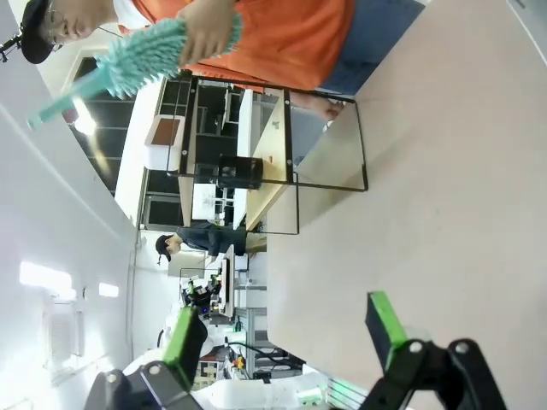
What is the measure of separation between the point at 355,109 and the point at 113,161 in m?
5.962

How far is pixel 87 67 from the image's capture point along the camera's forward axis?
16.954 ft

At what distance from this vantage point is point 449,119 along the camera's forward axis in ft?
1.161

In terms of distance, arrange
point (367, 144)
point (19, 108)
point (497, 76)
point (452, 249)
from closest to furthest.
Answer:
point (497, 76), point (452, 249), point (367, 144), point (19, 108)

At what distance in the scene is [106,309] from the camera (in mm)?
3966

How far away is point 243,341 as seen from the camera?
2.317 meters

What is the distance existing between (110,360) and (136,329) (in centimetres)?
152.5

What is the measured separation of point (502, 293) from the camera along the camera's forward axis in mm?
257

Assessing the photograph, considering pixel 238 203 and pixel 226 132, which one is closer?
pixel 238 203

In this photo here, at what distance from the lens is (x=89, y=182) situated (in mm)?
3360

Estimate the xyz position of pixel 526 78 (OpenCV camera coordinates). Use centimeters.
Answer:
(26.8, -14.1, 22.6)

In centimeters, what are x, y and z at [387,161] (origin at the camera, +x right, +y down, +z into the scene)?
(19.5, -8.6, 49.9)

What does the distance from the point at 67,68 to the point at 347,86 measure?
6.142 m

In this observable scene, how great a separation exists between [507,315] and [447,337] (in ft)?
0.324

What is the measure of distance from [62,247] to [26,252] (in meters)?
0.742

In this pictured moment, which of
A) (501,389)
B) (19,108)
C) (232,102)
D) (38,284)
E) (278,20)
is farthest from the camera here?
(232,102)

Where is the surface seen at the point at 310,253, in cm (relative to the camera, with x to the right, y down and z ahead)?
(9.8, 11.4, 82.0)

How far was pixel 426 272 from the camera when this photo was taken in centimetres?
38.6

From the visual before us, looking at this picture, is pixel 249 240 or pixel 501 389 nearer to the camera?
pixel 501 389

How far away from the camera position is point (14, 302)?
1690 millimetres

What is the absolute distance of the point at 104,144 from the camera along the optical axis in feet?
17.827

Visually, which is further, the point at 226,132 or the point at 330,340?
the point at 226,132

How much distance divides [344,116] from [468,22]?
1.270 feet
